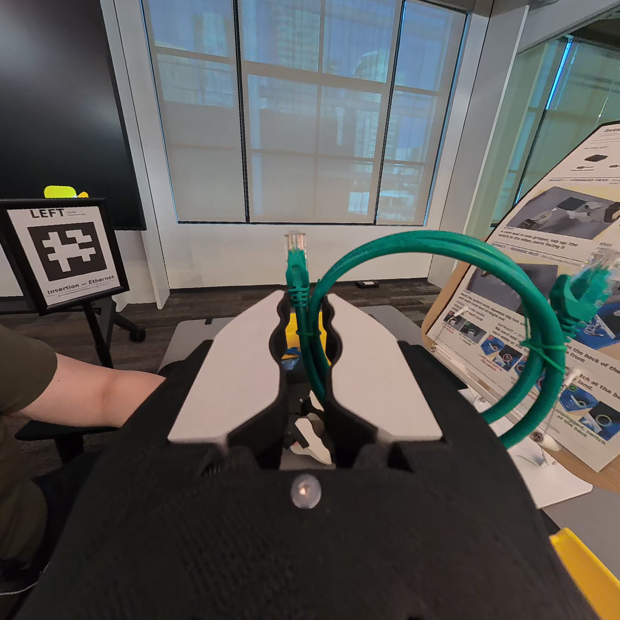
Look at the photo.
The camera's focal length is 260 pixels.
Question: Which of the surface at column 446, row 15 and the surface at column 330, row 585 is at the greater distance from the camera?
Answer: I think the surface at column 446, row 15.

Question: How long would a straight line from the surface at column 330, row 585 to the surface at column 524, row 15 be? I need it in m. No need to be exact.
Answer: 3.9 m or so.

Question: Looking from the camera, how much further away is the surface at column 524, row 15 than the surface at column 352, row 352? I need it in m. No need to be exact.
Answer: It's 2.2 m farther away.

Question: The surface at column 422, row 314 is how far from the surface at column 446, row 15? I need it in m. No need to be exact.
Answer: It's about 2.9 m.

